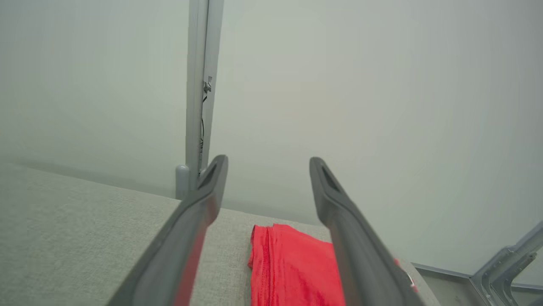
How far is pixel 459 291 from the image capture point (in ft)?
2.056

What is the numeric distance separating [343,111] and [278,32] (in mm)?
216

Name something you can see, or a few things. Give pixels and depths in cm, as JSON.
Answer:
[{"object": "garment", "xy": [292, 263], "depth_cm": 23.0}]

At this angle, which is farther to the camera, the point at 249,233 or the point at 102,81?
the point at 102,81

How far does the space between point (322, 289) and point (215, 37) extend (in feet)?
1.504

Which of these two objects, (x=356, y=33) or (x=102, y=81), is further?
(x=102, y=81)

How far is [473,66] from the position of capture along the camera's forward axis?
40.1 cm

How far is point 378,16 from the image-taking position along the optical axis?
379 millimetres

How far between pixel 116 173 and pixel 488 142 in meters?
0.989

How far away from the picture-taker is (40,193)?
276mm

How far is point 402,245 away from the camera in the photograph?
0.656 metres

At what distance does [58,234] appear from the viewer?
0.748 ft

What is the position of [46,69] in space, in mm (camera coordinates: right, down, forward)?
(-542, -196, 471)

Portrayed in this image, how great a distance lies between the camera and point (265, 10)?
390 millimetres

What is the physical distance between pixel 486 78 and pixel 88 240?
73.2cm

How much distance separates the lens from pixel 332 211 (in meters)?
0.078

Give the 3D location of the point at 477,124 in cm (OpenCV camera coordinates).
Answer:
(47.5, -6.0, 45.3)

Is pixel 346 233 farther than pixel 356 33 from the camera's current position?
No
